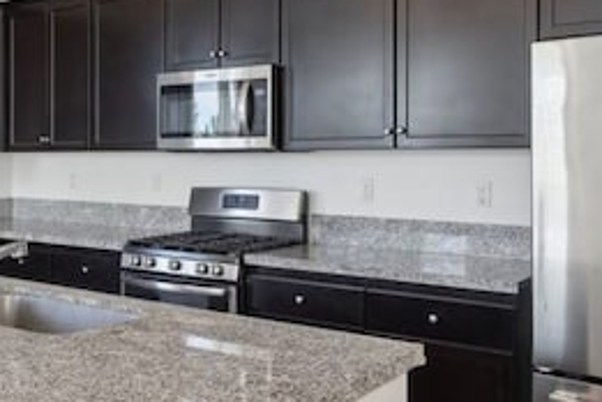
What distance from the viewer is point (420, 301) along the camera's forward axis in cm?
307

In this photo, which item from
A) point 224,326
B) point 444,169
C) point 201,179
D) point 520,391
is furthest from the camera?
point 201,179

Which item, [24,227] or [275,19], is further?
[24,227]

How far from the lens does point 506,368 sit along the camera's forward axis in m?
2.92

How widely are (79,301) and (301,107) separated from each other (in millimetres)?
1795

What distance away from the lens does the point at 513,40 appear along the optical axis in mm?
3105

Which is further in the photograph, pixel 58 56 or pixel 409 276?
pixel 58 56

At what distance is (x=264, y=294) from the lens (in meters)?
3.43

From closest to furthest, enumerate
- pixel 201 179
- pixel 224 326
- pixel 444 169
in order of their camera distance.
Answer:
pixel 224 326, pixel 444 169, pixel 201 179

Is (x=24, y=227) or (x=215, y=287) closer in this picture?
(x=215, y=287)

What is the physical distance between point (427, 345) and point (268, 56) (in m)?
1.56

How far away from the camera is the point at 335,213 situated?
3954 mm

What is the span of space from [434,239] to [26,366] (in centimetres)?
245

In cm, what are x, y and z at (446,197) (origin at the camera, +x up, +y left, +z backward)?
(2, -65, -364)

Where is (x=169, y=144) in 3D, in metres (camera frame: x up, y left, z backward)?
(0.30, 0.71, -4.08)

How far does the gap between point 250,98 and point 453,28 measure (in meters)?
1.03

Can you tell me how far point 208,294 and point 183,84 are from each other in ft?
3.85

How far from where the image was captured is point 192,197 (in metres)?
4.38

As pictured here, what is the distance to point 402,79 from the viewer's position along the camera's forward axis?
3378 millimetres

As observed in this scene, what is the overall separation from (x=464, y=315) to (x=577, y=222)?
0.63 metres

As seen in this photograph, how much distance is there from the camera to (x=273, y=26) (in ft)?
12.2

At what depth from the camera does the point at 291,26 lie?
3668mm

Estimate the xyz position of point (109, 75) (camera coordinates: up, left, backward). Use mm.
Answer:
(727, 1111, -4343)
